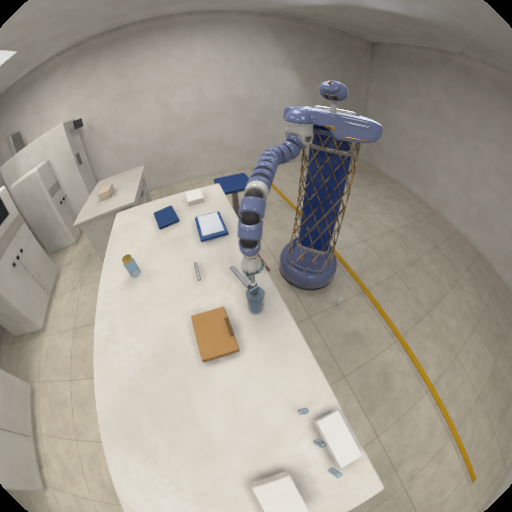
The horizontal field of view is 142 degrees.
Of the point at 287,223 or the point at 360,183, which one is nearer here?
the point at 287,223

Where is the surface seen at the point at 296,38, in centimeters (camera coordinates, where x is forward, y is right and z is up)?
(217.8, 72.9, 391.5)

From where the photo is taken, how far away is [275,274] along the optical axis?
2.037 meters

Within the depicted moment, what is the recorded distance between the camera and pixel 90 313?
5.516 ft

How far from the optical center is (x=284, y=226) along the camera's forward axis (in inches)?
100.71

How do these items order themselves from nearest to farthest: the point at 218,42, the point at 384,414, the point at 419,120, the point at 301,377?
1. the point at 301,377
2. the point at 384,414
3. the point at 218,42
4. the point at 419,120

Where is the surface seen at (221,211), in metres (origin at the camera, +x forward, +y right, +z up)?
(1.454, -0.249, 0.321)

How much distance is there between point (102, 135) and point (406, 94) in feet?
18.745

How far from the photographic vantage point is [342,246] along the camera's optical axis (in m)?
2.291

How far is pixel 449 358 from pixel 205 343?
7.337 feet

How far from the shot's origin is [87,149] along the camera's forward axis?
2356 millimetres

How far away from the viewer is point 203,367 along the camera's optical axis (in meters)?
0.724

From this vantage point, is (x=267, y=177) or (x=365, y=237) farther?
(x=365, y=237)

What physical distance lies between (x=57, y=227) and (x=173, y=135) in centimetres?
246.0

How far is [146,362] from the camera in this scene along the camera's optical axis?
72.0cm

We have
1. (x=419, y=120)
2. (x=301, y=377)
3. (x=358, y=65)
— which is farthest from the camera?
(x=358, y=65)

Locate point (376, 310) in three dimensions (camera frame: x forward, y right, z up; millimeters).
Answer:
(1687, 1144, -518)

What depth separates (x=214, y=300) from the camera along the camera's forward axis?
0.947 metres

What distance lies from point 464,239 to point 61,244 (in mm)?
7010

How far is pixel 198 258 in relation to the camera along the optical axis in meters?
1.137

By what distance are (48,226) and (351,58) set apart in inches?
255.57

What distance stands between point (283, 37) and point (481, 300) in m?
5.161

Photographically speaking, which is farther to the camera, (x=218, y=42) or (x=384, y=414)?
(x=218, y=42)
